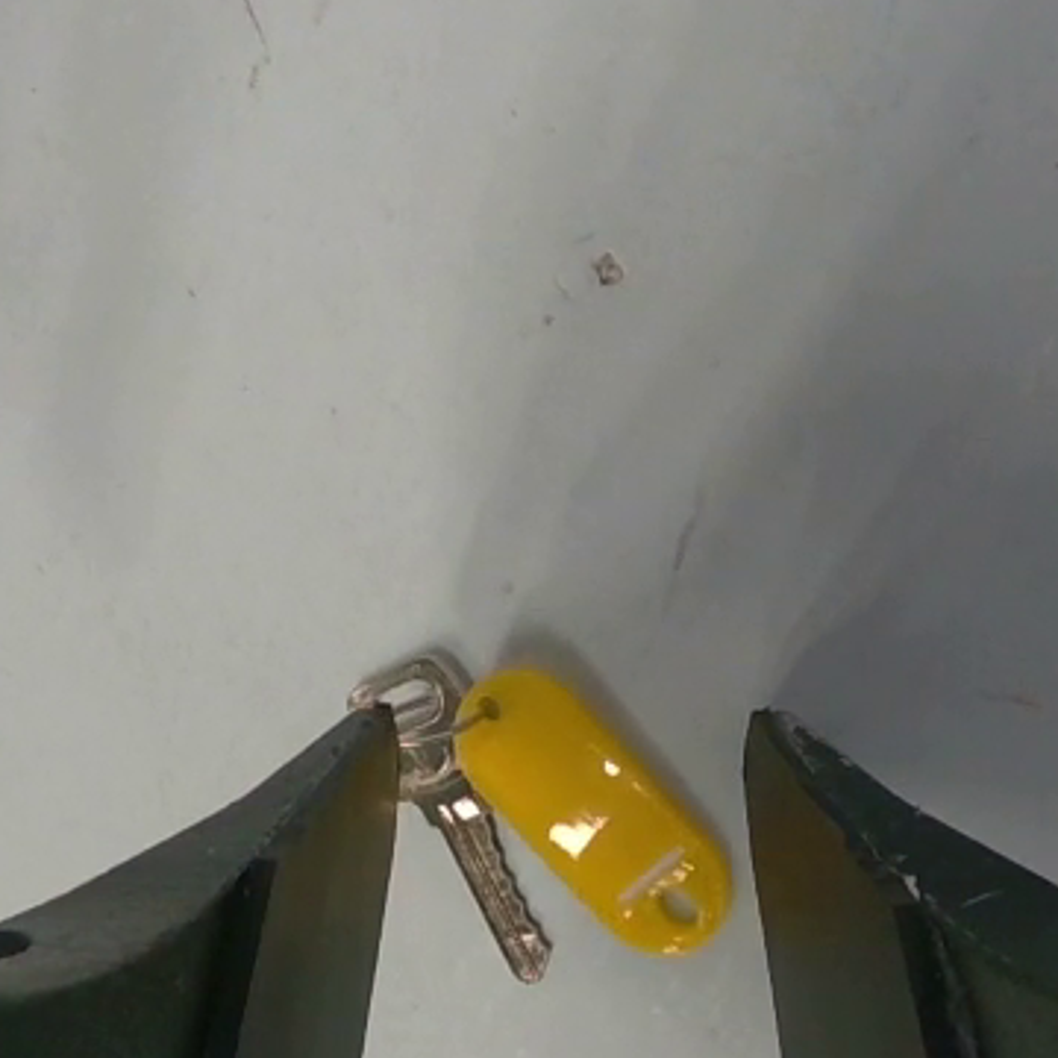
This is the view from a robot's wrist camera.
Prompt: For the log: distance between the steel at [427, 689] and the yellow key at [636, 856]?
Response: Approximately 4.3 cm

